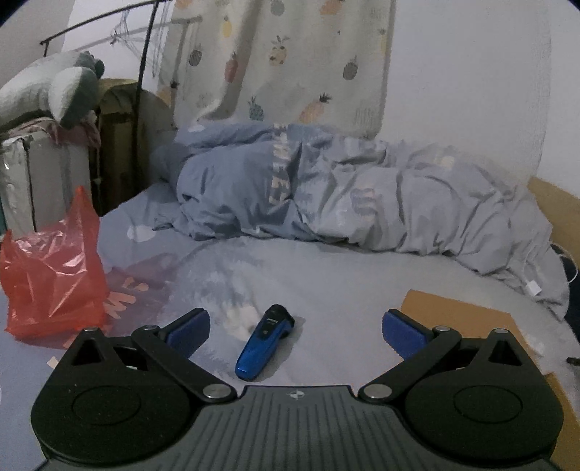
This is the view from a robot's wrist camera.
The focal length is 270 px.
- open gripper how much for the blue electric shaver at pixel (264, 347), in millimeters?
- A grasp on the blue electric shaver at pixel (264, 347) requires a jaw opening of about 42 mm.
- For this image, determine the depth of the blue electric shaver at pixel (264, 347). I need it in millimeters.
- From the lens, the blue electric shaver at pixel (264, 347) is about 355 mm away.
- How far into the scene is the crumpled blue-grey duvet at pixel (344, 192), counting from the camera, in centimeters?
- The crumpled blue-grey duvet at pixel (344, 192) appears at a camera distance of 73.3 cm.
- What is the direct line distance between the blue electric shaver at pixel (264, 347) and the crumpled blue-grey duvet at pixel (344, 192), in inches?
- As the crow flies, the blue electric shaver at pixel (264, 347) to the crumpled blue-grey duvet at pixel (344, 192) is 20.0 in.
